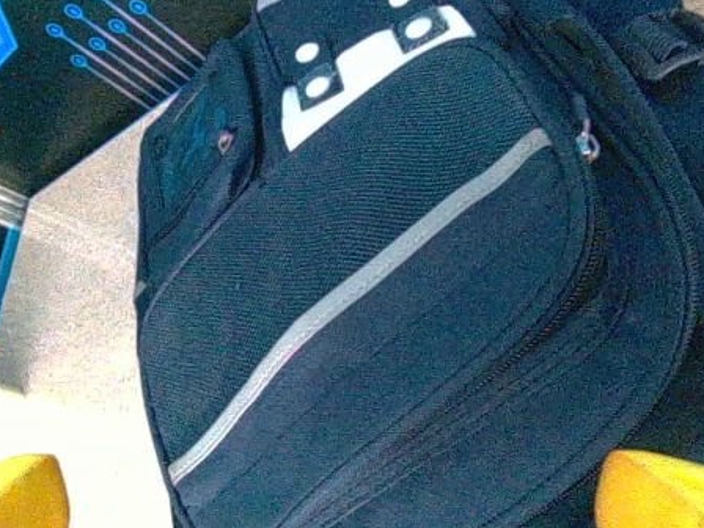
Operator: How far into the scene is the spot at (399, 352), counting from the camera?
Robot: The depth is 219 millimetres.
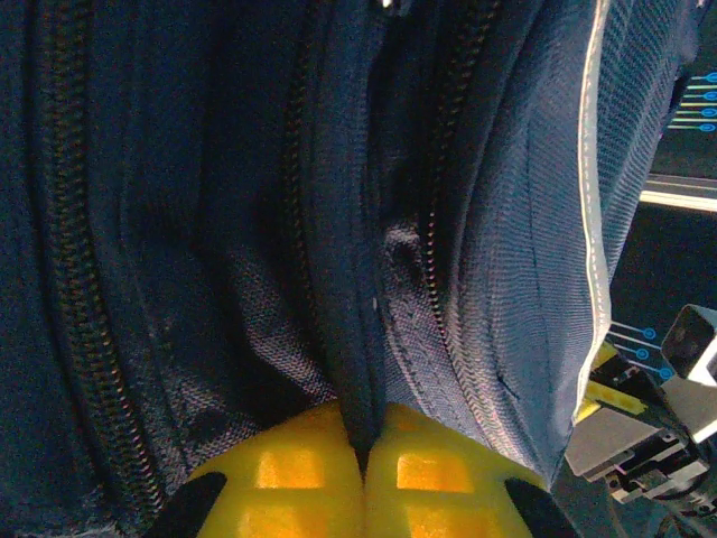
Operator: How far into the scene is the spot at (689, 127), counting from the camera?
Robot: The depth is 620 millimetres.
